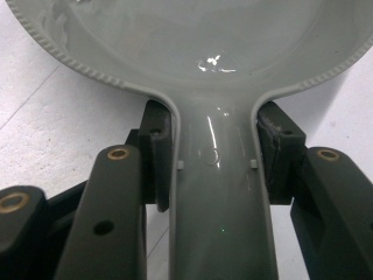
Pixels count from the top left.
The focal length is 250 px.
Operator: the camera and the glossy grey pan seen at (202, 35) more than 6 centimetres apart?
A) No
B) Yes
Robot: B) Yes
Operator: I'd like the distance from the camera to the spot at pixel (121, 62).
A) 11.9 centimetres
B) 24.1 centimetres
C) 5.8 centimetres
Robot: A) 11.9 centimetres
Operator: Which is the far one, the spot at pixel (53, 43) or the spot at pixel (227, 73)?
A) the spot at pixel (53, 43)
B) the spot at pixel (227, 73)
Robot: B) the spot at pixel (227, 73)
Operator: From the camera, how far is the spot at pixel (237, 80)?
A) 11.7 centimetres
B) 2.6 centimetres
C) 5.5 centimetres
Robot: A) 11.7 centimetres
